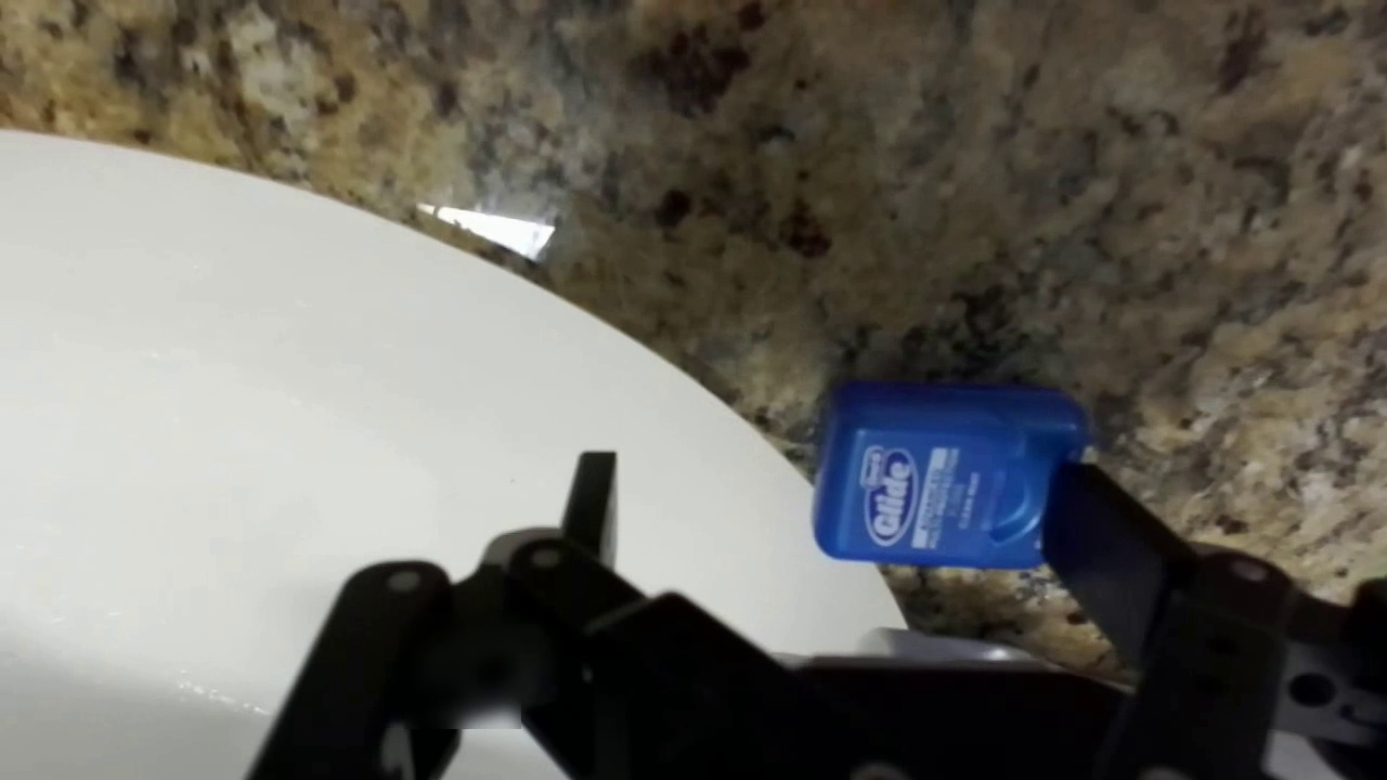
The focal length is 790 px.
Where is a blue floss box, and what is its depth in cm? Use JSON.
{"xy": [941, 458], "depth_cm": 15.9}
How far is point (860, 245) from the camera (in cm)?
15.4
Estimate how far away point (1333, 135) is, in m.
0.144
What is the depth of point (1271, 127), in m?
0.143
